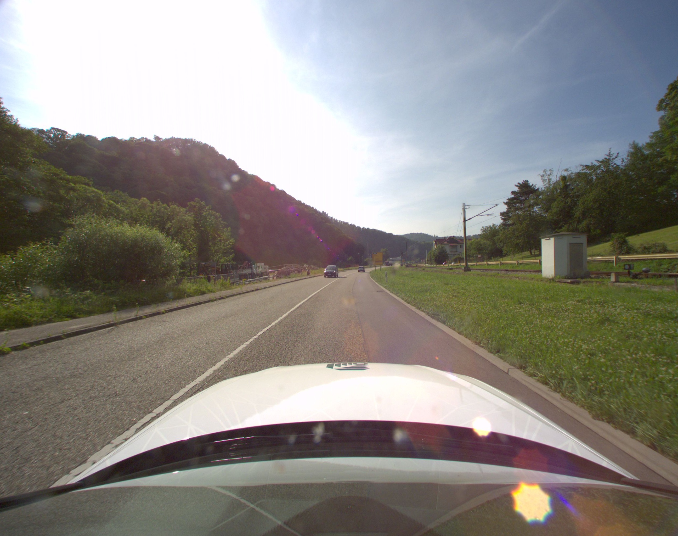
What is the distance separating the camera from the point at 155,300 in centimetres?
1060

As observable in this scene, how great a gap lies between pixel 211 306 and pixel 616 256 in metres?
27.6

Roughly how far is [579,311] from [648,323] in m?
1.43

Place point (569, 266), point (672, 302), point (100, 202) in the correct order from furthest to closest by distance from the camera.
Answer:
point (100, 202), point (569, 266), point (672, 302)

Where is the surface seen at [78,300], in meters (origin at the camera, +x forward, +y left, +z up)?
(8.05, 8.41, -1.05)

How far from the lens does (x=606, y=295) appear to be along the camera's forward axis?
28.8 ft

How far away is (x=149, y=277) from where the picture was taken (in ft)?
41.7

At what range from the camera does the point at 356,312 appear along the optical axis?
8780 mm

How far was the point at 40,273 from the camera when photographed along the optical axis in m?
9.34

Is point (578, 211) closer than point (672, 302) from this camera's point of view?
No

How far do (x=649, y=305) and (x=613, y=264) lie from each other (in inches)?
712

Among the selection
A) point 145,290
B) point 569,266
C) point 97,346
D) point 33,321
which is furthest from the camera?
point 569,266

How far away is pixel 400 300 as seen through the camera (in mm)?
11080

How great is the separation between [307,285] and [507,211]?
208ft

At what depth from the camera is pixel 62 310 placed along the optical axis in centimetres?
736

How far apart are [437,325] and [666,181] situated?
52791 millimetres

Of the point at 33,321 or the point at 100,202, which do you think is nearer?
the point at 33,321

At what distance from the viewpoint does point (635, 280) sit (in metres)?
11.6

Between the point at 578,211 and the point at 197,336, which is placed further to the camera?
the point at 578,211

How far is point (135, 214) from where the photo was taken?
2593cm

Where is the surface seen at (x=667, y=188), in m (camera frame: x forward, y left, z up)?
(34.42, -43.90, 10.50)

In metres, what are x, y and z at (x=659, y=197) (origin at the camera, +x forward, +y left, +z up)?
(35.20, -43.78, 9.36)

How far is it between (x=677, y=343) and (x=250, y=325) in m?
8.15
